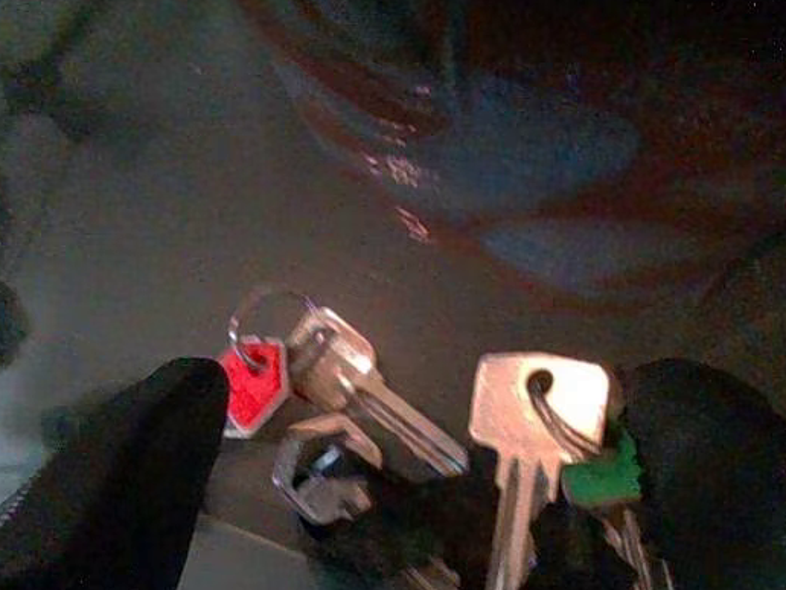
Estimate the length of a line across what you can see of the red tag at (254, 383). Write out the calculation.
Physical size ≈ 2.1 cm
Opposite edges: (252, 337), (257, 428)
Apparent size = sqrt((257 - 252)^2 + (428 - 337)^2) = 91 px
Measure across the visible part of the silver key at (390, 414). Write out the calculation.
Physical size ≈ 4.8 cm
Opposite edges: (292, 333), (458, 471)
Apparent size = sqrt((458 - 292)^2 + (471 - 333)^2) = 216 px
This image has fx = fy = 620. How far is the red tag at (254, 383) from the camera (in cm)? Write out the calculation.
Depth = focal length * physical size / apparent size = 620 * 2.1 / 91 = 14.3 cm
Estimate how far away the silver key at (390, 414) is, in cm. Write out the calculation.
Depth = focal length * physical size / apparent size = 620 * 4.8 / 216 = 13.8 cm
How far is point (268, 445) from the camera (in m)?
0.14
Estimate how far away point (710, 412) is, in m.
0.08
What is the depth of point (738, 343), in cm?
13.0
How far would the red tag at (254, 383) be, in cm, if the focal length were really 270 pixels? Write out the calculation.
Depth = focal length * physical size / apparent size = 270 * 2.1 / 91 = 6.2 cm
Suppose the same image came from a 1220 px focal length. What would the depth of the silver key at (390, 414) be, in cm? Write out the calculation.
Depth = focal length * physical size / apparent size = 1220 * 4.8 / 216 = 27.1 cm
